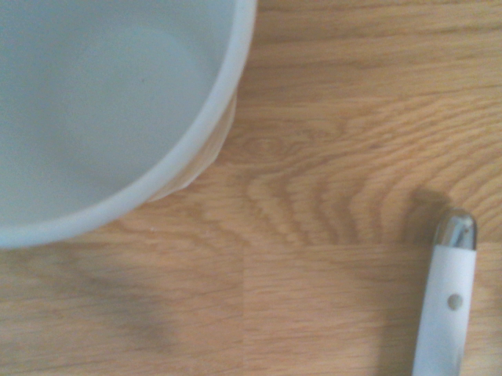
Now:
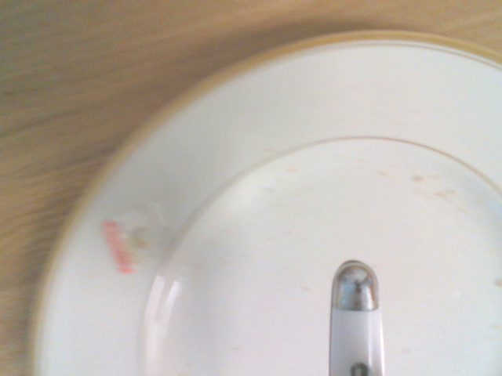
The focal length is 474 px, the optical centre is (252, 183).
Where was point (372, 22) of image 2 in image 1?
out of view
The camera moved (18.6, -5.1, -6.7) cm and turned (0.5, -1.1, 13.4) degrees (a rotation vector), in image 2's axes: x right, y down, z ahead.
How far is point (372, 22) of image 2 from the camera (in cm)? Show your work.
In image 1: out of view, so can't triangulate
Estimated depth: about 23.6 cm
